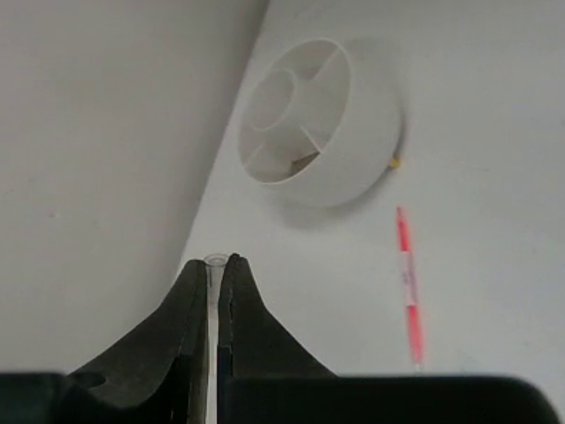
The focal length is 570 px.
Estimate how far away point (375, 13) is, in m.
0.622
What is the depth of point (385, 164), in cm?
51.4
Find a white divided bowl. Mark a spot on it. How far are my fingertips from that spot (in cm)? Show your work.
Where the fingertips would meet: at (221, 270), depth: about 14.9 cm
White divided bowl: at (318, 136), depth: about 50.2 cm
Forward = object depth - fingertip depth = 50.2 - 14.9 = 35.3 cm
Right of the fingertips: about 7.4 cm
Down from the fingertips: about -7.4 cm
Total distance = sqrt(forward^2 + right^2 + down^2) = sqrt(35.3^2 + 7.4^2 + (-7.4)^2) = 36.8 cm
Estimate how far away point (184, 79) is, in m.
0.783
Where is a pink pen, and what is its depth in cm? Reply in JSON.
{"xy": [407, 269], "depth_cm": 47.7}
